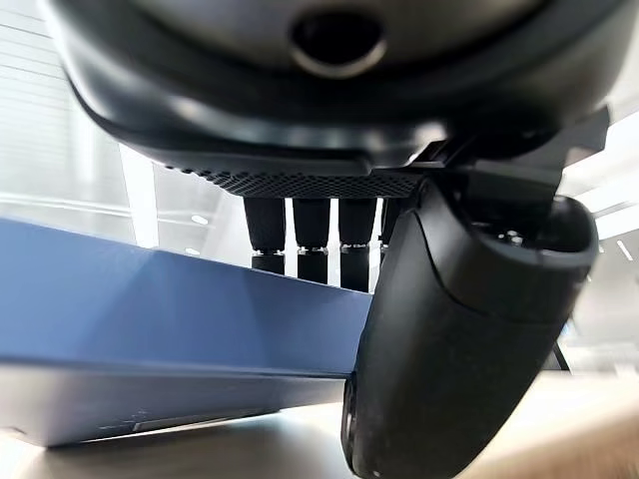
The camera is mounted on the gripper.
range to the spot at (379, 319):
0.08m
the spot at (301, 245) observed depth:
0.15m
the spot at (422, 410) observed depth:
0.07m
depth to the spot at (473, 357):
0.06m
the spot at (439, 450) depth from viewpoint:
0.08m
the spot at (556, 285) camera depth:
0.05m
